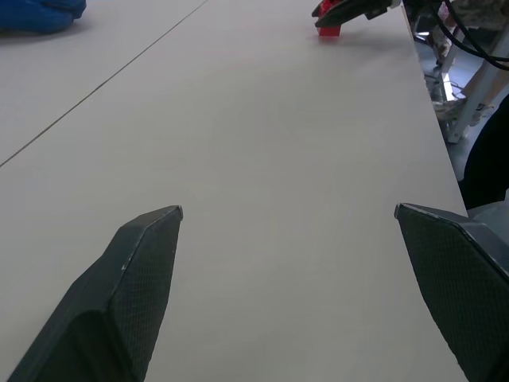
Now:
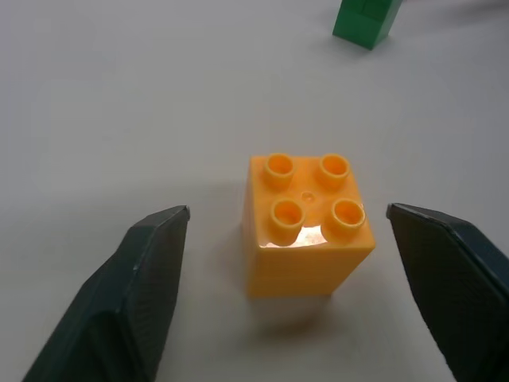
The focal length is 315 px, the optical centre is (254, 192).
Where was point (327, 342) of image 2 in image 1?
out of view
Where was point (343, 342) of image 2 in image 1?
out of view
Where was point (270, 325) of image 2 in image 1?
out of view
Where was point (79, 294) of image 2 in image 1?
on the gripper
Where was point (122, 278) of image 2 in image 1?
on the gripper
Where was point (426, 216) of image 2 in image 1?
on the gripper
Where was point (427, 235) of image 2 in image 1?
on the gripper
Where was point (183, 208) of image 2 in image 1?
on the gripper
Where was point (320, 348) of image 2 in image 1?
out of view
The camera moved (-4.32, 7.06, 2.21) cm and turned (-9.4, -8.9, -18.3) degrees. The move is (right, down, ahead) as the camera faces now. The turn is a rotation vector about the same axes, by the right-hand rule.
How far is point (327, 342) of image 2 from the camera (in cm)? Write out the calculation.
In image 1: out of view, so can't triangulate
Depth ≈ 9.4 cm
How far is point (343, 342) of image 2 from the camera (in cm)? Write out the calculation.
In image 1: out of view, so can't triangulate
Depth ≈ 9.4 cm
